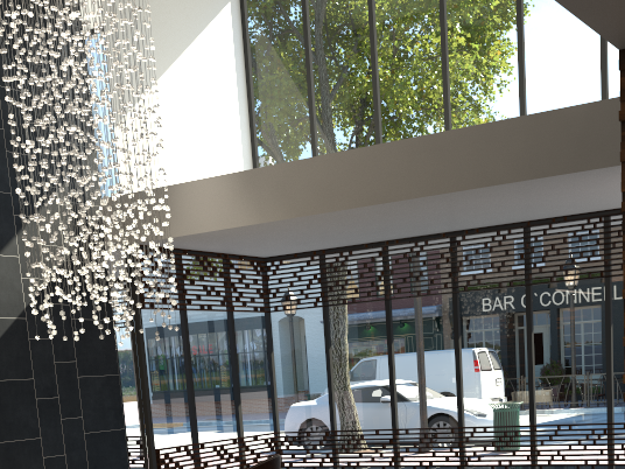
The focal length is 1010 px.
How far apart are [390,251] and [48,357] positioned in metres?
4.09

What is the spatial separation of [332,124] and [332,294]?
74.6 inches

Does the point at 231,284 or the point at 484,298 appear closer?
the point at 484,298

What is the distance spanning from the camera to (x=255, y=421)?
12.4 m

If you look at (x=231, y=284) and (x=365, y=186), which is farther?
(x=231, y=284)

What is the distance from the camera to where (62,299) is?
9.45 metres

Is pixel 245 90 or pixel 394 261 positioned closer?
pixel 394 261

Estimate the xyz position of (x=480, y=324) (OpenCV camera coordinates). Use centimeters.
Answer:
(185, 95, 1127)

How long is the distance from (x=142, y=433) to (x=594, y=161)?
5.41 meters

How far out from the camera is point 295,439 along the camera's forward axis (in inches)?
492

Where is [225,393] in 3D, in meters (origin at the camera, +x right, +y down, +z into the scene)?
(-1.04, 1.82, 12.05)

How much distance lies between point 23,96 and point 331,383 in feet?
16.1

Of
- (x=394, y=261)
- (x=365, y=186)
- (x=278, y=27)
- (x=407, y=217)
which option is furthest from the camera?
(x=278, y=27)

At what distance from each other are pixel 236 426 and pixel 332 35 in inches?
179

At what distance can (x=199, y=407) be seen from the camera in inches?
458

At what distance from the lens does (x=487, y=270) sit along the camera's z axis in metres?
11.3

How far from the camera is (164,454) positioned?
1087cm

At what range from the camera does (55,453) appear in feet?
32.1

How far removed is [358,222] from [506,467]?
3104mm

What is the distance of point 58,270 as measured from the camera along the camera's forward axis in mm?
9273

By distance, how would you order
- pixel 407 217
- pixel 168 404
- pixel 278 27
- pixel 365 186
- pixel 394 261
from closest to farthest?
pixel 365 186, pixel 407 217, pixel 168 404, pixel 394 261, pixel 278 27

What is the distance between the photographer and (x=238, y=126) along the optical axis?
1301cm

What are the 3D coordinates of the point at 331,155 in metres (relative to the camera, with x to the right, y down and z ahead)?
(0.18, -0.66, 9.73)
